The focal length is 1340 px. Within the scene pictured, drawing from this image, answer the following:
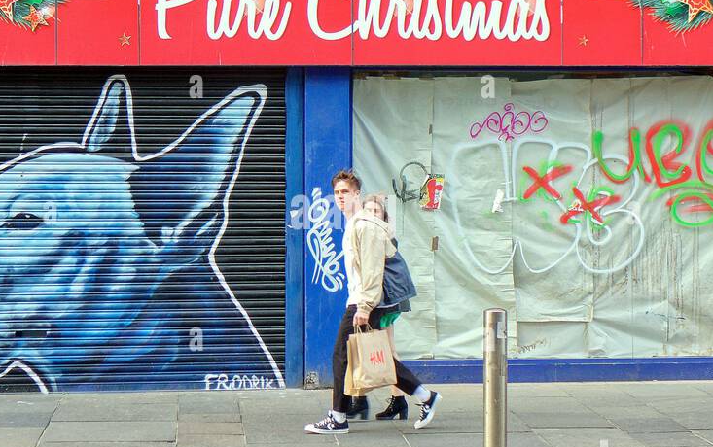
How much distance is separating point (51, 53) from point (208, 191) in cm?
185

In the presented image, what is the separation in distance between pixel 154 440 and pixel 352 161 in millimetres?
3609

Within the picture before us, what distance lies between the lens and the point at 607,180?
41.9 ft

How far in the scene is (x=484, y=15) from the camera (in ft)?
40.1

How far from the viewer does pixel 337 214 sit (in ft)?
40.1

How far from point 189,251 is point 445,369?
2.61 m

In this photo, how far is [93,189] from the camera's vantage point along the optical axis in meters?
12.1

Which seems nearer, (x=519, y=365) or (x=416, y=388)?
(x=416, y=388)

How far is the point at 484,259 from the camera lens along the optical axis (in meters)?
12.6

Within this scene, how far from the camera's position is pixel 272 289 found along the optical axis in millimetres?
12278

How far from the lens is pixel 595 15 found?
40.4 ft

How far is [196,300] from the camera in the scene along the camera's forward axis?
12183 mm

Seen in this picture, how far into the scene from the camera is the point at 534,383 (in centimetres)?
1256

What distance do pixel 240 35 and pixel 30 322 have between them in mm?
3189

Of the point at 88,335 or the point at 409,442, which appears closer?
the point at 409,442

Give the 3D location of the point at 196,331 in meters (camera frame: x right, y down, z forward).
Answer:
(-1.46, 0.99, 12.17)

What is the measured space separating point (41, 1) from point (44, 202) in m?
1.78

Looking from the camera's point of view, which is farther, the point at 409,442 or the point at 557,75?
the point at 557,75

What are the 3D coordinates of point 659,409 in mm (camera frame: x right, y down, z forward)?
(2558, 1571, 11292)

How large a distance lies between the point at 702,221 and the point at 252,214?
4.30 meters

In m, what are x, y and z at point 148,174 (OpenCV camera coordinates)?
(-1.89, -0.45, 12.16)
